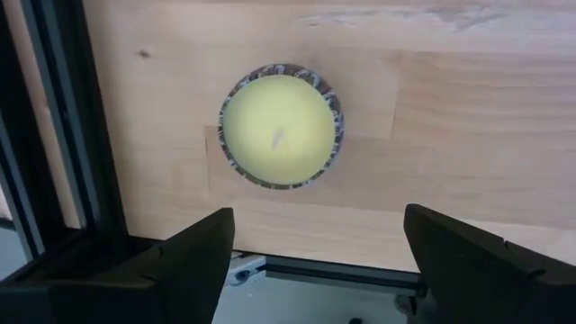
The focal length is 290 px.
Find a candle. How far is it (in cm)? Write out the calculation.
Position in the image: (281, 115)
Edges: (219, 126), (342, 126)
Apparent size = 342 − 219 = 123 px
Actual size ≈ 6.1 cm
Depth = focal length × actual size ÷ apparent size = 290 × 6.1 ÷ 123 = 14.4 cm
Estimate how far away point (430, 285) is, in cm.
9.1
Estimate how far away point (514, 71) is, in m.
0.145
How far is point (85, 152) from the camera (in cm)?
18.9
